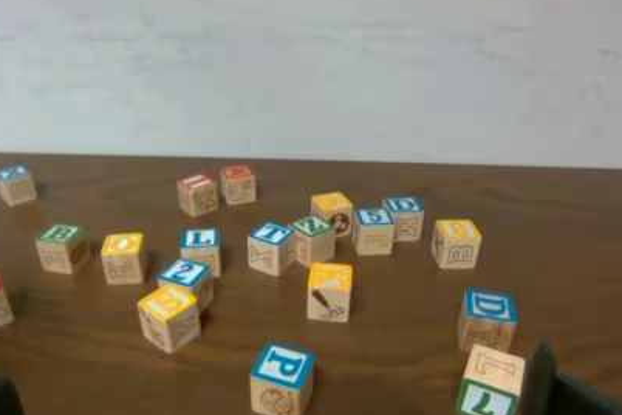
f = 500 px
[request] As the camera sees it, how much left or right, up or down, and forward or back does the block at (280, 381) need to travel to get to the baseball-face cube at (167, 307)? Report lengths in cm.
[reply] left: 7.3 cm, up: 3.4 cm, forward: 5.6 cm
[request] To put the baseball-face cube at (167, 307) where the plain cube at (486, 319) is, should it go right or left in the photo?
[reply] right
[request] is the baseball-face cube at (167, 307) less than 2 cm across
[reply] nope
